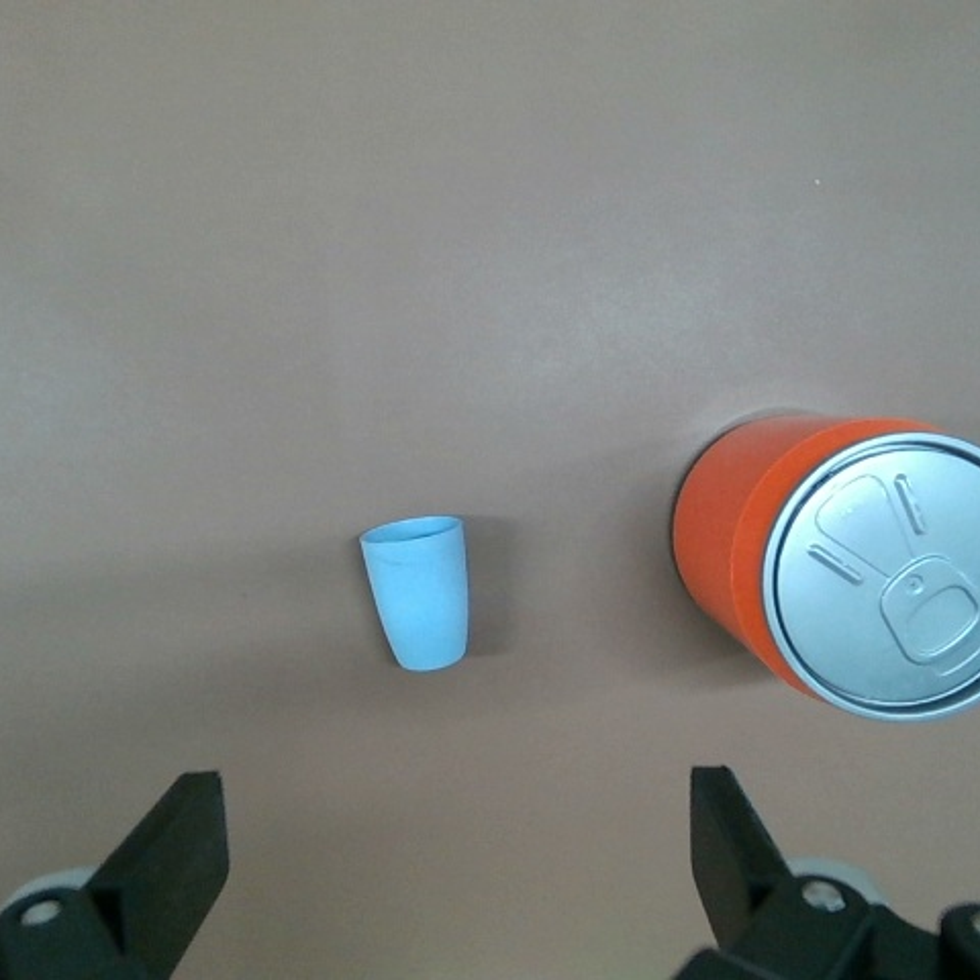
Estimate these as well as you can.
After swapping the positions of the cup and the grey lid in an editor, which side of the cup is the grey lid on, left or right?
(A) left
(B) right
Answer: A
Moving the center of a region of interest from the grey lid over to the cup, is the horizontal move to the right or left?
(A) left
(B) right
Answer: A
